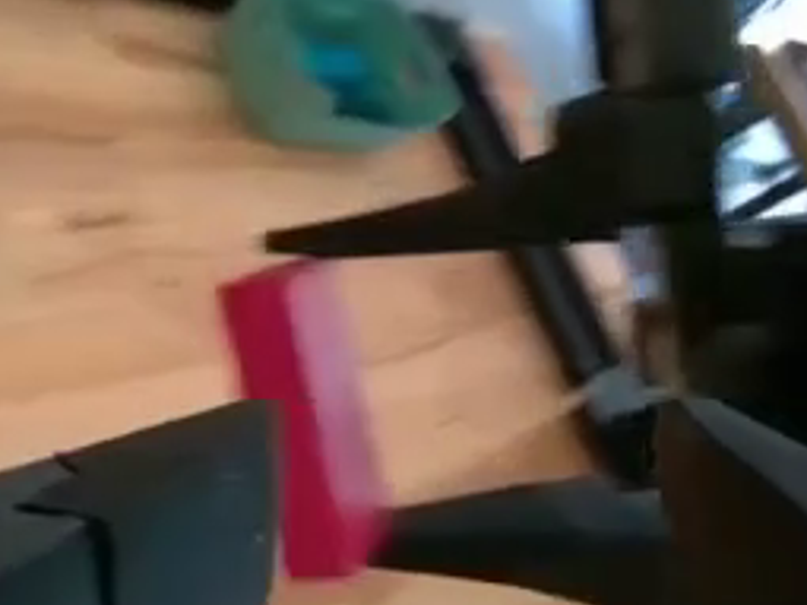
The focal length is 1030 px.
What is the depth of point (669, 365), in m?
0.220
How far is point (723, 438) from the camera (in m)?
0.092
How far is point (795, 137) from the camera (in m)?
1.899
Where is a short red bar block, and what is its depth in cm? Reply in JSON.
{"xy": [286, 308], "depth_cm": 21.1}
